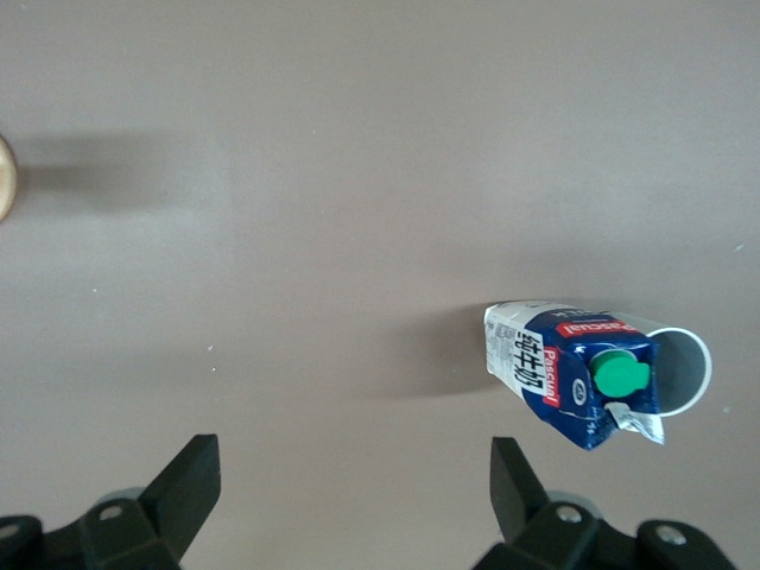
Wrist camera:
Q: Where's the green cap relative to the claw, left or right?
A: right
